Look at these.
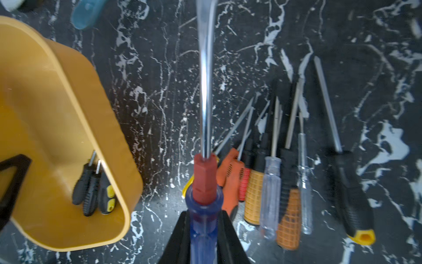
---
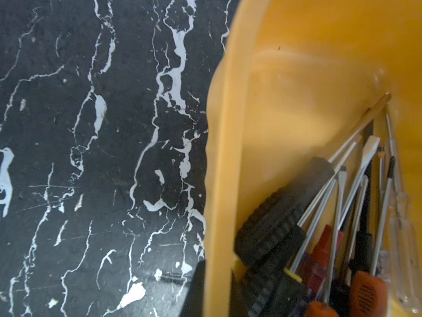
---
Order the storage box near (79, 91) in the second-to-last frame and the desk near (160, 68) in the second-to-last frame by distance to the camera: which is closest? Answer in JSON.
{"estimate": "storage box"}
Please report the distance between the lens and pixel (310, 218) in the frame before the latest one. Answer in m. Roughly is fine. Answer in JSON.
{"estimate_m": 0.17}
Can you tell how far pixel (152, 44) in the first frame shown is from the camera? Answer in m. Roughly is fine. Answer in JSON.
{"estimate_m": 0.22}
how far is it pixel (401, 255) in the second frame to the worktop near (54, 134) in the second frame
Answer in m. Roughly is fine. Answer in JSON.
{"estimate_m": 0.25}
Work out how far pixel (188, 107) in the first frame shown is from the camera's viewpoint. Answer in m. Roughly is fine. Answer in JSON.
{"estimate_m": 0.21}
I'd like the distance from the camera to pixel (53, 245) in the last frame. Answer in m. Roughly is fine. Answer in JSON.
{"estimate_m": 0.15}
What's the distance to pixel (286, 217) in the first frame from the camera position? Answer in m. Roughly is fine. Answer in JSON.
{"estimate_m": 0.16}
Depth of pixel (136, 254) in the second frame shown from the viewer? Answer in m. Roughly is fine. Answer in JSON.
{"estimate_m": 0.16}
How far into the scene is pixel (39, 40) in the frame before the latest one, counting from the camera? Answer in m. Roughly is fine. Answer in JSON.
{"estimate_m": 0.13}
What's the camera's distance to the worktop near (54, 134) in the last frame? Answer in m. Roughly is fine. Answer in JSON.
{"estimate_m": 0.16}
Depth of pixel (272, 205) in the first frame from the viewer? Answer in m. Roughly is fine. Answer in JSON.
{"estimate_m": 0.15}
